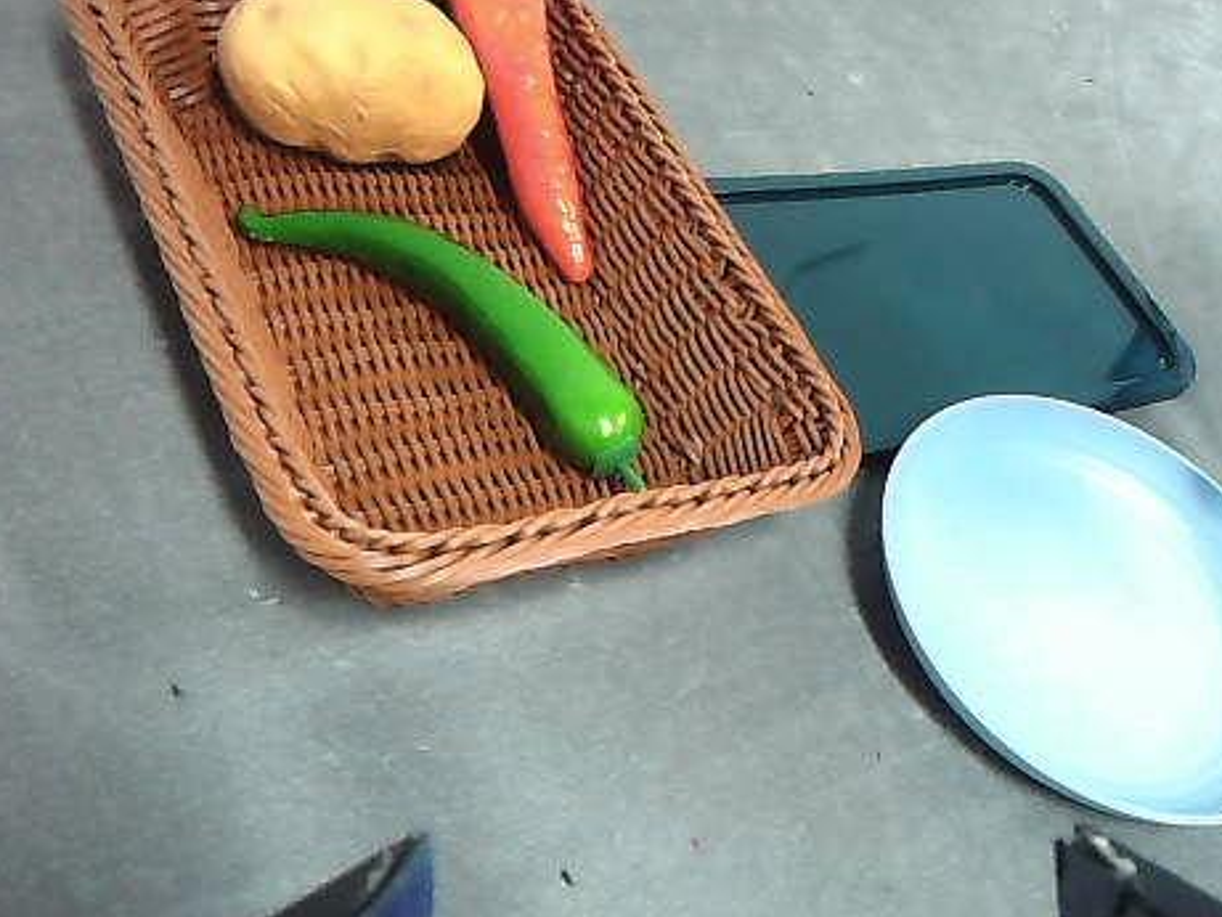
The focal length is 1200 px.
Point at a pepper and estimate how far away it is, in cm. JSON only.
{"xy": [454, 308], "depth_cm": 42.6}
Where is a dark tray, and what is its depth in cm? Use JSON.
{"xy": [944, 269], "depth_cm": 58.8}
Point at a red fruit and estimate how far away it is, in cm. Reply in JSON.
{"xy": [534, 125], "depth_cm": 46.4}
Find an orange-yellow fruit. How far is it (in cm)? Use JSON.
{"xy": [351, 72], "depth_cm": 42.7}
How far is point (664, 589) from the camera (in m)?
0.426
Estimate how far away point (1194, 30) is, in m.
0.852
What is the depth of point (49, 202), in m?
0.424
